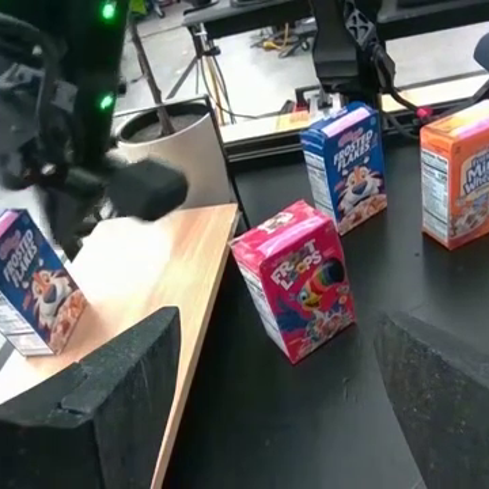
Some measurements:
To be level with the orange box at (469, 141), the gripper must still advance 11.1 inches.
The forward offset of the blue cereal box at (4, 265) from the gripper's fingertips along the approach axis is 9.3 inches.
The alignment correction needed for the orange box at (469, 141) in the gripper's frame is 7.2 inches right and 0.6 inches up.
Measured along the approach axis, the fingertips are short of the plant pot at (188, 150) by 16.6 inches.
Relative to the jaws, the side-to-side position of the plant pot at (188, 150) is 2.8 inches left.
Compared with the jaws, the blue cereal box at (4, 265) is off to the left.
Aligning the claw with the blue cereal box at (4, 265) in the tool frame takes 8.0 inches left and 3.2 inches down.
